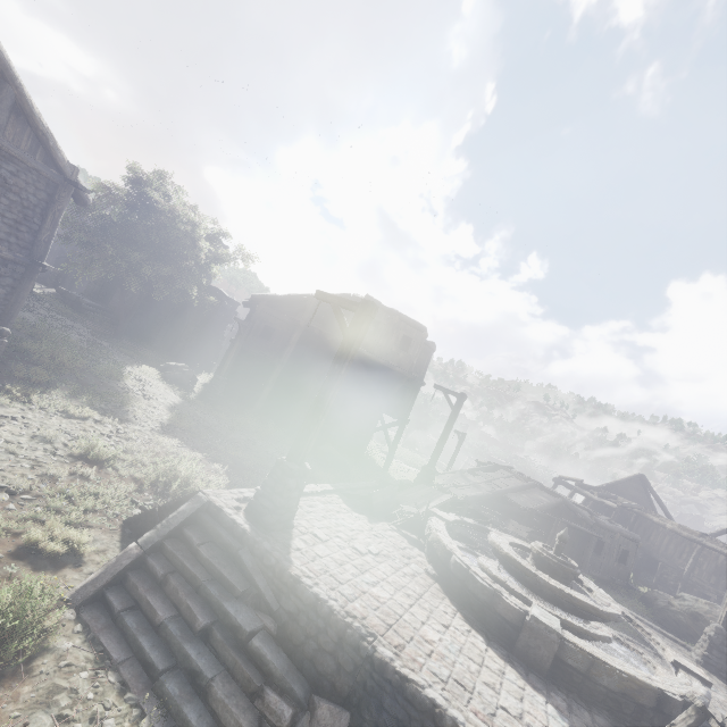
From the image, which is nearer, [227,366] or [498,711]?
[498,711]

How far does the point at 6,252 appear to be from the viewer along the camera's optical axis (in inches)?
443

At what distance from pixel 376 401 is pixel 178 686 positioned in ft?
64.1

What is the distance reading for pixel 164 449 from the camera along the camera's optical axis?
39.7ft

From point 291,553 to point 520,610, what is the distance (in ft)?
14.3

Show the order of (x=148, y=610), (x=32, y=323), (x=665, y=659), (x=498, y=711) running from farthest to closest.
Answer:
1. (x=32, y=323)
2. (x=665, y=659)
3. (x=148, y=610)
4. (x=498, y=711)

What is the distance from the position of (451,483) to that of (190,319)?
24.4 m

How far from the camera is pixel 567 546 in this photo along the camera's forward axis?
901 inches

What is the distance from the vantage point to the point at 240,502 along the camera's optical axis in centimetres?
739

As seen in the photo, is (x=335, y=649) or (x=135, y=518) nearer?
(x=335, y=649)

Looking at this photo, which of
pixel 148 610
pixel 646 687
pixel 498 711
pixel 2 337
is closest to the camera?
pixel 498 711

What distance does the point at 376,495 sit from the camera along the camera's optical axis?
34.9 feet

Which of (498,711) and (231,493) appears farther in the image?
(231,493)

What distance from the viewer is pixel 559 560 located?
28.5 feet

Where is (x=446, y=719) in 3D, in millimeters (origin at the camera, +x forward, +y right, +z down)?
(4320, 992, 4233)

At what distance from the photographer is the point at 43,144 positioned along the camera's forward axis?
11125mm

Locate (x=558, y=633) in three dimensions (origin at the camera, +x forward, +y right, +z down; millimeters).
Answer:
(6266, 3358, 4650)

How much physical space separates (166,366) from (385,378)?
13.2m

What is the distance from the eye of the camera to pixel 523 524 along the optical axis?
2322cm

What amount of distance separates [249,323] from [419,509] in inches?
584

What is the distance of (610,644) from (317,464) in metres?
13.7

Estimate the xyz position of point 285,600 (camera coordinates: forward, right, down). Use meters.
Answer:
(5.59, -1.20, 3.64)

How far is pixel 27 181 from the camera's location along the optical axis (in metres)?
11.1
